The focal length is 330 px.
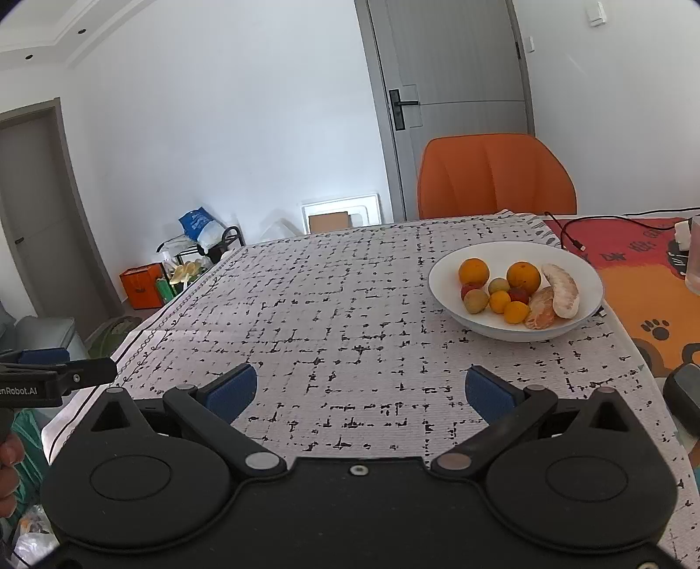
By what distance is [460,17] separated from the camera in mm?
1267

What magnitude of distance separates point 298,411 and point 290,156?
182.1cm

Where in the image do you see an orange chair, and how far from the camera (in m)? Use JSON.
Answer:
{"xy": [495, 175], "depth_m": 0.862}

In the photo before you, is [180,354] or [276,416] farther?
[180,354]

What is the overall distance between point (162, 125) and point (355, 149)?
4.539 ft

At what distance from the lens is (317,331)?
0.39 m

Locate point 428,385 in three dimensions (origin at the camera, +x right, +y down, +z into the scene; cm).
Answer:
(6.1, 8.6, 27.9)

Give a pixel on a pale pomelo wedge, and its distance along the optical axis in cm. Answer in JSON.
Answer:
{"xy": [562, 291], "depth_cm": 30.3}

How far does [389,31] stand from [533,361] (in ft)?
6.05

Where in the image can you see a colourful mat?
[648, 280]

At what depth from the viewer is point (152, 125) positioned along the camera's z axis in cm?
175.4

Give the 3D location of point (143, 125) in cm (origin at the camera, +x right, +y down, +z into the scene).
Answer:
(-156.7, -118.4, 175.5)

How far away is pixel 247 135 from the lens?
177.5 cm

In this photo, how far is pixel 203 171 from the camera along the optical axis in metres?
1.91

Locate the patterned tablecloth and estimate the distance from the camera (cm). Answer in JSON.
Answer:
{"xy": [333, 315], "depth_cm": 41.3}

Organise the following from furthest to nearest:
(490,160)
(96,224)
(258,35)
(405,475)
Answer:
(96,224) > (258,35) > (490,160) > (405,475)

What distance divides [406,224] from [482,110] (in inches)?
53.12

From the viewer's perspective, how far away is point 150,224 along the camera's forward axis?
2.14m

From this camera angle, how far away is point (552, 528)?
0.111 feet

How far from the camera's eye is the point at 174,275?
2107mm

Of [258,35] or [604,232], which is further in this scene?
[258,35]

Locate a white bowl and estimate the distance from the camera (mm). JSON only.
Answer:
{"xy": [446, 280], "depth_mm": 387}
